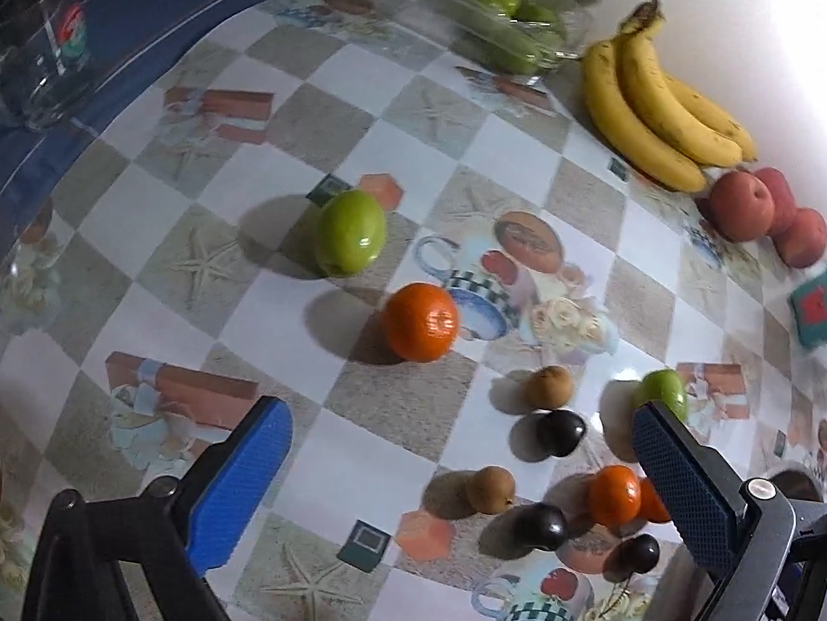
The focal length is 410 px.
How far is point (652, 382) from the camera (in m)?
0.23
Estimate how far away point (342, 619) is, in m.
0.15
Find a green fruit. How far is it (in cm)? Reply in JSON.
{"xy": [664, 386], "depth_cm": 22.6}
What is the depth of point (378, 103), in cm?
28.0
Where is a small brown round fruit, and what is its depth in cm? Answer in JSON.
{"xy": [490, 491], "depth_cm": 18.2}
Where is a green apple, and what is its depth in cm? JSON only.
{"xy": [349, 235], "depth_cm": 19.9}
